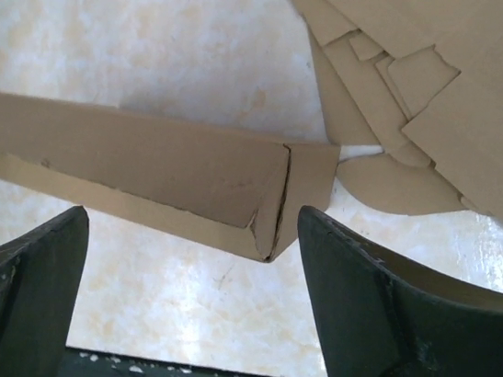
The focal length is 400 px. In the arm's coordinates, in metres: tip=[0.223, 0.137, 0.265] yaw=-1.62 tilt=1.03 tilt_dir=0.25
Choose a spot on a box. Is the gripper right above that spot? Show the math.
Box: at (215, 184)
Going straight down, the gripper lands at: (232, 210)
Error right in the picture: about -0.015 m
Error up in the picture: about 0.013 m
Picture right, in the arm's axes = (cos(yaw), sin(yaw)) = (cos(-1.62), sin(-1.62)) = (-0.049, -0.999)
Picture up, in the arm's axes = (-sin(yaw), cos(yaw)) = (0.999, -0.049)
Move = error right * picture right + error up * picture up = -0.015 * (-0.049, -0.999) + 0.013 * (0.999, -0.049) = (0.014, 0.014) m
New position = tip + move = (0.223, 0.137) + (0.014, 0.014) = (0.237, 0.151) m
Distance to move = sqrt(0.014^2 + 0.014^2) = 0.01980 m
Lined up (within 0.02 m)? 0.01980 < 0.02, so yes
